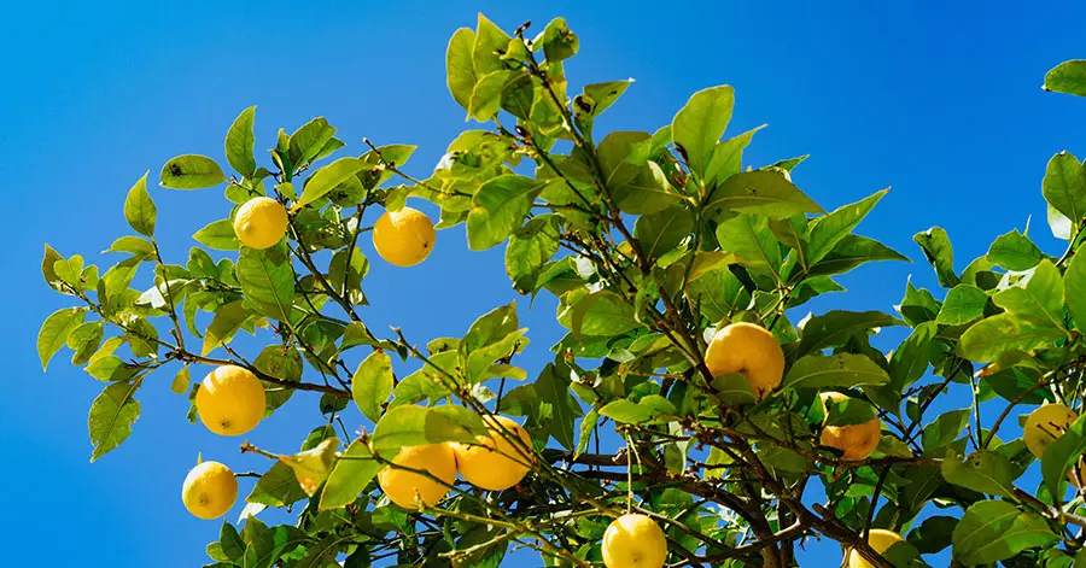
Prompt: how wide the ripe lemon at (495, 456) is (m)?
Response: 0.06m

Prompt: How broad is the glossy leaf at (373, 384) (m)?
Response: 0.04m

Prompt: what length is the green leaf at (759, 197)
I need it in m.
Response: 0.09m

